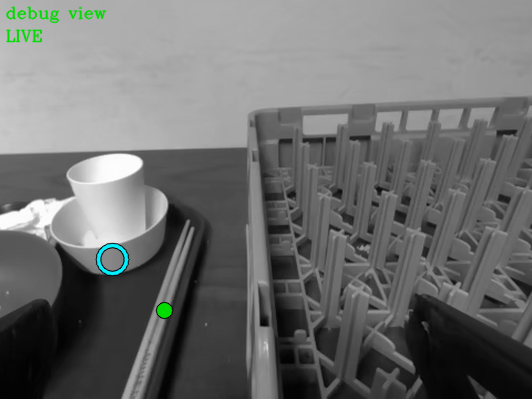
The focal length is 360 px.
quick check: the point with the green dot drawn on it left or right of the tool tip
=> left
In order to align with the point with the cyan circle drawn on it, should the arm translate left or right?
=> left
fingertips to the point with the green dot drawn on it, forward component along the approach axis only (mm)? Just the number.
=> 169
